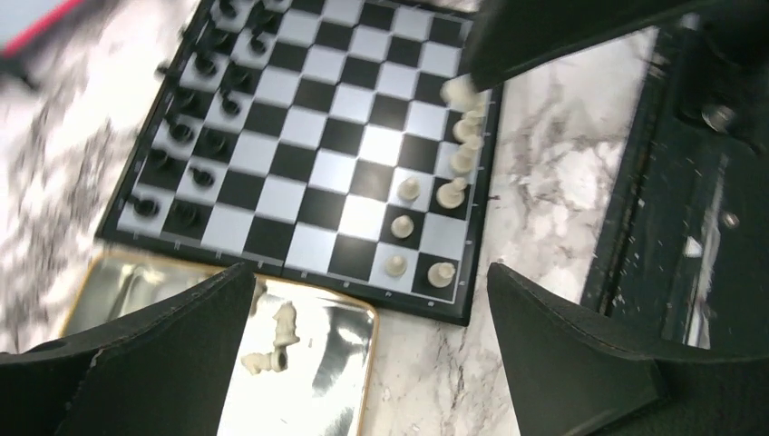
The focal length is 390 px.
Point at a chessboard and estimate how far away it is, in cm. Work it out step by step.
Location: (300, 118)
Edges: (157, 98), (490, 176)
Apparent span = sqrt((490 - 157)**2 + (176 - 98)**2) = 342 px
Physical span ~ 27.7 cm
Depth = focal length * physical span / apparent span = 390 * 27.7 / 342 = 31.6 cm
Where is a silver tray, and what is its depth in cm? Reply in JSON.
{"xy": [306, 400], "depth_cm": 27.4}
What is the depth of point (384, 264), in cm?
29.0
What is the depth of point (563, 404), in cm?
8.7
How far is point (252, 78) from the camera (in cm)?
32.7
